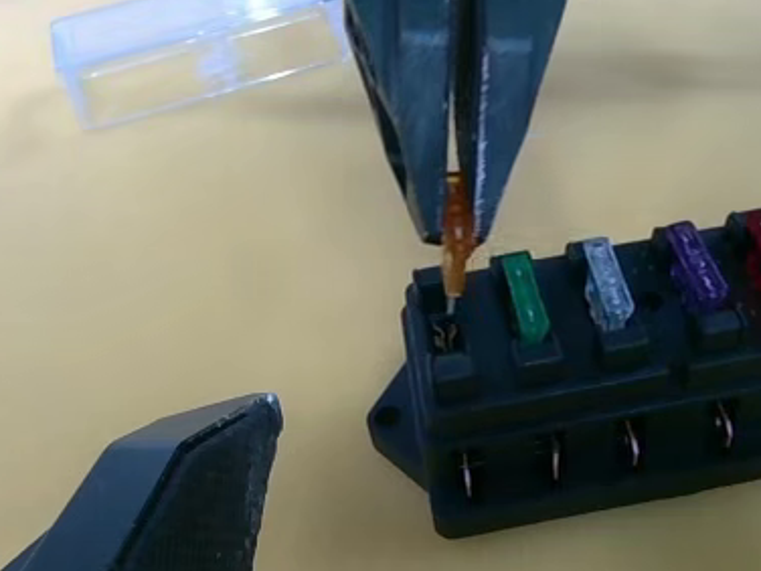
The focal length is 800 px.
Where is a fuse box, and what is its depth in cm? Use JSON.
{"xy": [604, 375], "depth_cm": 14.3}
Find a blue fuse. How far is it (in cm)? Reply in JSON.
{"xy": [608, 296], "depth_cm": 14.5}
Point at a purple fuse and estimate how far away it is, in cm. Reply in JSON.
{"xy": [695, 270], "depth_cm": 14.8}
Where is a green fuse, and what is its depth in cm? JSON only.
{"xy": [519, 266], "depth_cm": 15.3}
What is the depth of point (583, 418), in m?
0.145
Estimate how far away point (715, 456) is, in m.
0.153
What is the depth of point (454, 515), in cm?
14.8
